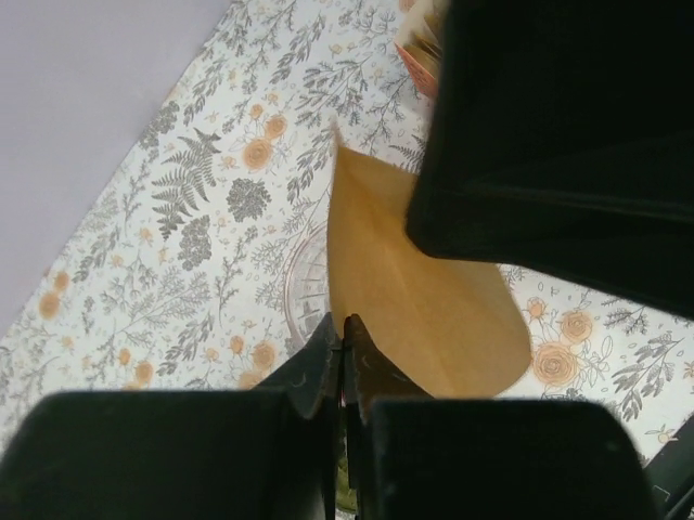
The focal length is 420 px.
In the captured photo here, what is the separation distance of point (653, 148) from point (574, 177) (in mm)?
11

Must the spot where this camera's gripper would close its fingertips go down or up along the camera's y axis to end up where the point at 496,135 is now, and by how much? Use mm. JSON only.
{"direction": "up", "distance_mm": 41}

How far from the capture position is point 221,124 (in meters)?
0.56

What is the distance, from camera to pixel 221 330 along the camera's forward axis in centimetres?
51.7

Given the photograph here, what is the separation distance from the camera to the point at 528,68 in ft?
0.20

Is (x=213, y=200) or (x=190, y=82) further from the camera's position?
(x=190, y=82)

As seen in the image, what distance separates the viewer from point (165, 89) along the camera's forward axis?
58.8 centimetres

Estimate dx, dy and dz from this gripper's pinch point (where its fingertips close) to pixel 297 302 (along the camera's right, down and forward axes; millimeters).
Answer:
(-57, 26, 342)

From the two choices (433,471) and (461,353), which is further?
(461,353)

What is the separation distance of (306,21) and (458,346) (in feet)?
1.71

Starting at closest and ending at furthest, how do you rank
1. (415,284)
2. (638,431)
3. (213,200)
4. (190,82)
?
1. (415,284)
2. (638,431)
3. (213,200)
4. (190,82)

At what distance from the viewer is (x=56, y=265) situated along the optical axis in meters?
0.62

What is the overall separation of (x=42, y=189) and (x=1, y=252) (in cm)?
10.5

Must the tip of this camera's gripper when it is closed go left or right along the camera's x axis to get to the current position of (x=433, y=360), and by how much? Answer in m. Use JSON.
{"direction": "right", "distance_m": 0.033}

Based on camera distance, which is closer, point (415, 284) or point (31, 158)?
point (415, 284)

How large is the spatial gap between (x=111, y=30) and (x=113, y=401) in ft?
1.96

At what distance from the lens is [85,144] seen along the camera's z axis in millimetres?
549

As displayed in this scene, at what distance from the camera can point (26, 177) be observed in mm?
519

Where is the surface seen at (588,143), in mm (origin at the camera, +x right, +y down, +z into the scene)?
(38, -19, 66)

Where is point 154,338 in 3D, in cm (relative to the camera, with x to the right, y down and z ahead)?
(-25.2, 9.7, 54.7)

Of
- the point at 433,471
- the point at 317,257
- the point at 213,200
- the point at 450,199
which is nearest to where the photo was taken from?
the point at 433,471

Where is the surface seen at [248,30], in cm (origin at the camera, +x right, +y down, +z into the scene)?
(-13.4, -31.4, 56.4)

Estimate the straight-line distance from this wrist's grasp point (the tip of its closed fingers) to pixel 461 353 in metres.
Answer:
0.05

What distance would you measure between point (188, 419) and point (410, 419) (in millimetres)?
17

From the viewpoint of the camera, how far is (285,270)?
50.1 cm

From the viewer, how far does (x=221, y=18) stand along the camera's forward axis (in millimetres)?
581

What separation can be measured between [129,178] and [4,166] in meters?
0.14
